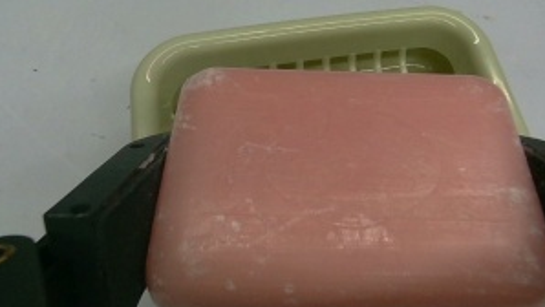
[INFO] the pale yellow-green soap dish at 315,41 camera range: 135 mm
[INFO] the surface at 247,53 camera depth: 136 mm
[INFO] distance from the pale yellow-green soap dish at 315,41 to the surface at 59,229: 99 mm
[INFO] viewer distance to the surface at 170,179: 77 mm
[INFO] estimated depth of the surface at 352,112: 80 mm
[INFO] the surface at 463,88 camera distance: 83 mm
[INFO] the surface at 436,271 depth value: 65 mm
[INFO] depth of the surface at 350,123: 79 mm
